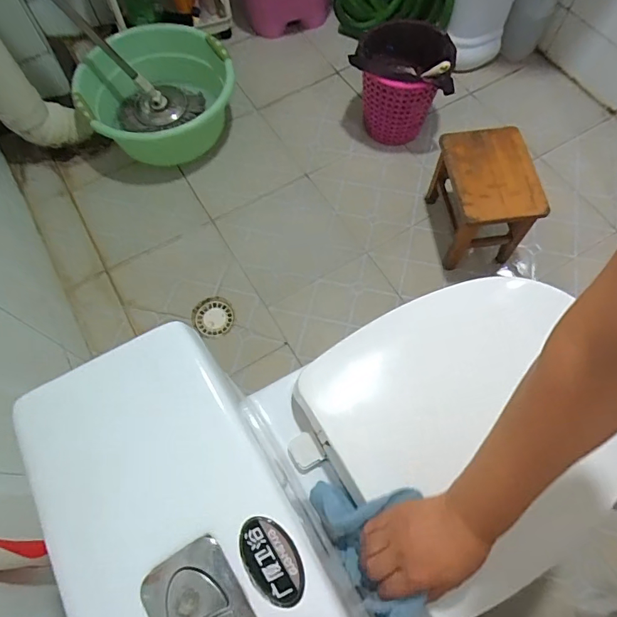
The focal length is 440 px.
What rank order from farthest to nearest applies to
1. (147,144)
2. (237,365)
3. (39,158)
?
(39,158) → (147,144) → (237,365)

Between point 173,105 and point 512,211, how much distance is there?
3.138 feet

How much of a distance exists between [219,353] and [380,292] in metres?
0.40

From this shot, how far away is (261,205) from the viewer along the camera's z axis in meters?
1.17

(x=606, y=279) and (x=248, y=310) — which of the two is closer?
(x=606, y=279)

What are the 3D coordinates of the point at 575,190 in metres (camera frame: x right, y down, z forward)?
(0.717, -0.317, 1.177)

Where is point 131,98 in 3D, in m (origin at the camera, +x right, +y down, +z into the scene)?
(-0.499, -0.590, 1.233)

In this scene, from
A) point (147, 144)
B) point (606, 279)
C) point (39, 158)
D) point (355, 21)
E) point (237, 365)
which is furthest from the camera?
point (355, 21)

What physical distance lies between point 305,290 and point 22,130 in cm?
83.0

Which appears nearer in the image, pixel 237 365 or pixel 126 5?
pixel 237 365

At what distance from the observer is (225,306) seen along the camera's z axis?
107.0 cm

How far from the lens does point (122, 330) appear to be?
3.253ft

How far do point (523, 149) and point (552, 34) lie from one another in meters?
0.66

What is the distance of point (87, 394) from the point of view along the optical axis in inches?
11.75

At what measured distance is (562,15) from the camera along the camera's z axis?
130.4cm

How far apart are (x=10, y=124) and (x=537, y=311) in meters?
1.25

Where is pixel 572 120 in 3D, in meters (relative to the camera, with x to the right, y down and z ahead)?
(0.772, -0.552, 1.283)

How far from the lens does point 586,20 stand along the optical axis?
1.28 metres

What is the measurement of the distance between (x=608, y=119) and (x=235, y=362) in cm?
126.9

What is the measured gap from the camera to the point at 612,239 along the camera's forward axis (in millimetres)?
1076

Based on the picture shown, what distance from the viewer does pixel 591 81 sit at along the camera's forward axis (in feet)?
4.29

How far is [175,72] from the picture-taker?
4.131ft
